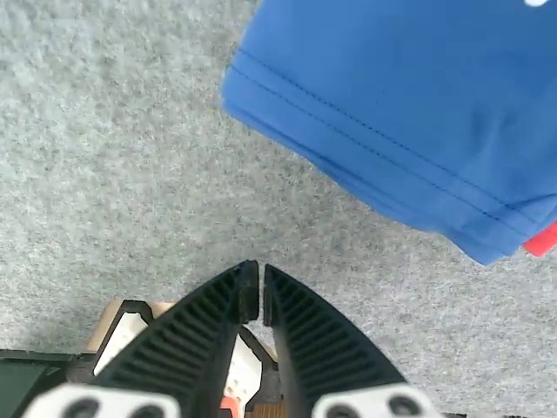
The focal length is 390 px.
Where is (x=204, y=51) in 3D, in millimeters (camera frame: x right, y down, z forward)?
(-37, -71, 178)

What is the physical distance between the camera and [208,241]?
22.5cm

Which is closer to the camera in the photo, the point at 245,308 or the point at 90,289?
the point at 245,308

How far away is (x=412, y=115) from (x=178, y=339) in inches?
4.09

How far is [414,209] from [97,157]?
159 mm

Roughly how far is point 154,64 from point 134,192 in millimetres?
69

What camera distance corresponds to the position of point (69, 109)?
0.19 meters

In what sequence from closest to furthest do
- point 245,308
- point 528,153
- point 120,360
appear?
1. point 120,360
2. point 245,308
3. point 528,153

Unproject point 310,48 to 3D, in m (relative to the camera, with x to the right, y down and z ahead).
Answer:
(0.008, -0.054, 0.132)

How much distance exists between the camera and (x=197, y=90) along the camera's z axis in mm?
186

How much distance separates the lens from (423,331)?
25.1 centimetres

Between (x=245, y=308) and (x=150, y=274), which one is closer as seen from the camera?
(x=245, y=308)

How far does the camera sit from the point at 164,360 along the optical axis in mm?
87

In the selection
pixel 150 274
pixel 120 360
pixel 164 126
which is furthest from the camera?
pixel 150 274

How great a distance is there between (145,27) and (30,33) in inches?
2.12

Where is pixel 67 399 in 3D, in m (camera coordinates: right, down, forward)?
(-0.039, 0.034, 0.070)

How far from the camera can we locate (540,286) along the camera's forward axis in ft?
0.76

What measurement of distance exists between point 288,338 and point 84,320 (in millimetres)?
213

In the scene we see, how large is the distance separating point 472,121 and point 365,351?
0.301 ft

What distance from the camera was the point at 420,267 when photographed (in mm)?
228

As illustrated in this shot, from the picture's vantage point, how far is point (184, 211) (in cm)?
21.7

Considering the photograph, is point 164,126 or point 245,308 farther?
point 164,126

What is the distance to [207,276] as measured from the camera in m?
0.24
